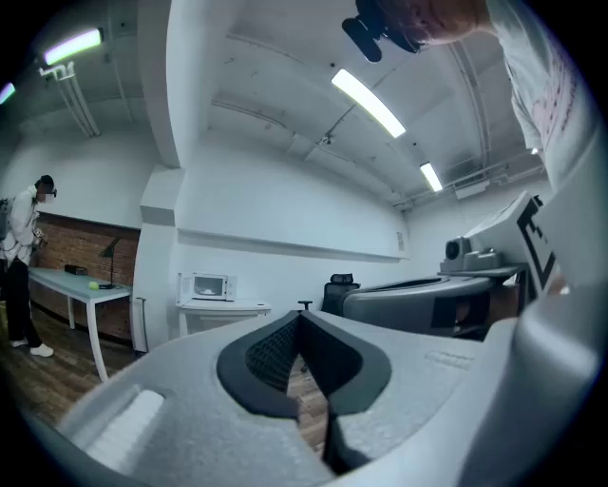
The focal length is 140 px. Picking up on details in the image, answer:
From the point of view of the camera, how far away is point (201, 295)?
45.79 inches

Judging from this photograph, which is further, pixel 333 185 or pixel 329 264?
pixel 333 185

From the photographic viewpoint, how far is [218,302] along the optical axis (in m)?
1.168

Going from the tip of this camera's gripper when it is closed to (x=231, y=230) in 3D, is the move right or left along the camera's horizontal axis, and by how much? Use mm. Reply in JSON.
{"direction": "left", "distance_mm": 860}

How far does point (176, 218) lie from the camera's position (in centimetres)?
124.4

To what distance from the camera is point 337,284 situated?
2.000 meters

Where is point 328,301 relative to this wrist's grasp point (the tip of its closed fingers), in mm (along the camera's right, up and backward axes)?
(353, -802, -1807)

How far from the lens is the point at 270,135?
2.000 meters

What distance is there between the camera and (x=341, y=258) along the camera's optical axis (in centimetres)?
262.1

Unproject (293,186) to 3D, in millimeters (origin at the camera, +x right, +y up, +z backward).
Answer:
(-153, 863, -2220)

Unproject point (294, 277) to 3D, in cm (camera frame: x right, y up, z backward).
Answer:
(-11.3, -54.2, -207.2)

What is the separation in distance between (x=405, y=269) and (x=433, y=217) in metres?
1.829

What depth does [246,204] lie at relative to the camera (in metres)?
1.781

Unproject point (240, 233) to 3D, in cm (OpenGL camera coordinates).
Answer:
(-75.0, 8.5, -166.2)

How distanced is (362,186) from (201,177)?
3320mm

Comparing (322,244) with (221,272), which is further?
(322,244)

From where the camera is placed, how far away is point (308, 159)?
2517mm

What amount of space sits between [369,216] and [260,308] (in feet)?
9.736

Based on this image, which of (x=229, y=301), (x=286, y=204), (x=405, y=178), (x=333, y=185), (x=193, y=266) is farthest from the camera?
(x=405, y=178)

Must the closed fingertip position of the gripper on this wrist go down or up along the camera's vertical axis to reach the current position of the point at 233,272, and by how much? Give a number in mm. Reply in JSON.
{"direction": "down", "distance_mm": 346}

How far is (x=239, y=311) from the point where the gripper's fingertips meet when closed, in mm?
1270

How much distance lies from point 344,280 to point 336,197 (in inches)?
62.24

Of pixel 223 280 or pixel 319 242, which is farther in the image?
pixel 319 242

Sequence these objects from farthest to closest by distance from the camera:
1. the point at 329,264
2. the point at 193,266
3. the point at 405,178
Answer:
1. the point at 405,178
2. the point at 329,264
3. the point at 193,266

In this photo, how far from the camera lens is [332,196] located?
262.7 cm

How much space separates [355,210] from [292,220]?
1.573m

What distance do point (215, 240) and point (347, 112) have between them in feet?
8.027
